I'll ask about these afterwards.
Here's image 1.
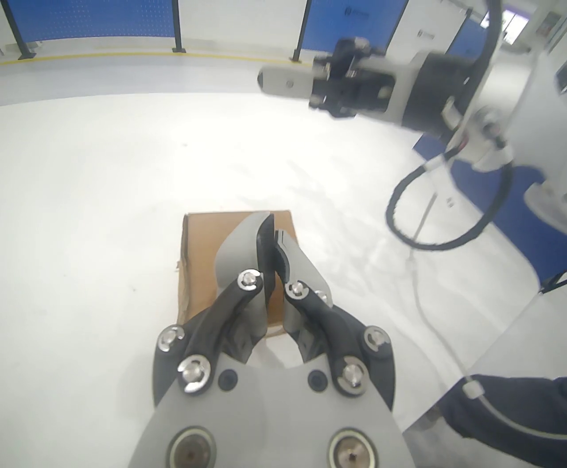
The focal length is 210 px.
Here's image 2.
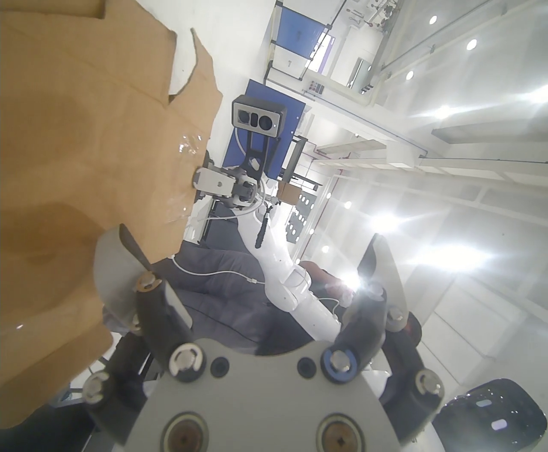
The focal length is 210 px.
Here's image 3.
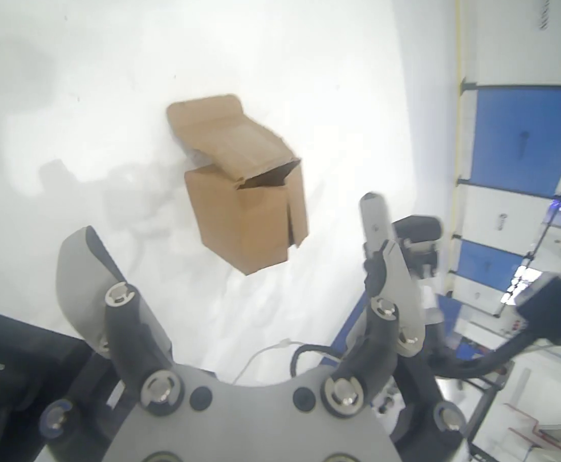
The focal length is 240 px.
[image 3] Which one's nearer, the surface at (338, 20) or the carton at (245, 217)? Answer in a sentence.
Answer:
The carton at (245, 217) is nearer the lens.
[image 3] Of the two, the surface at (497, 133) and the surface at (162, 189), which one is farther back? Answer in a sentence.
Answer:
It would be the surface at (497, 133).
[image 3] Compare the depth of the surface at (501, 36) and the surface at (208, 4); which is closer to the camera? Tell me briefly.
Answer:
The surface at (208, 4), it seems.
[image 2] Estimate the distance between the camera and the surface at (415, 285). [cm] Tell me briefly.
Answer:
Roughly 502.1 cm.
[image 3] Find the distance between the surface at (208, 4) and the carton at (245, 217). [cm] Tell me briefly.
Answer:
About 18.3 cm apart.
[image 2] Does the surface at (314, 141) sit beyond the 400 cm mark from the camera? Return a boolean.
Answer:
True
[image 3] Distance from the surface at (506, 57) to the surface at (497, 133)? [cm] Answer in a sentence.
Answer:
It's about 83.6 cm.
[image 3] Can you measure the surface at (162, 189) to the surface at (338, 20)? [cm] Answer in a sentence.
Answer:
I'd say 30.1 cm.
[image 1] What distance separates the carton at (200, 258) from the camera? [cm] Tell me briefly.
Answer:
Around 13.9 cm.
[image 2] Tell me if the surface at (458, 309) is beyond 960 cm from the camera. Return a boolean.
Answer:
False
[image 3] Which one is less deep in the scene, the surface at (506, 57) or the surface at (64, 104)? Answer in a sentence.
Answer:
It's the surface at (64, 104).
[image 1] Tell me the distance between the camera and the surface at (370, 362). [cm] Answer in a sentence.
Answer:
The camera is 6.7 cm from the surface at (370, 362).
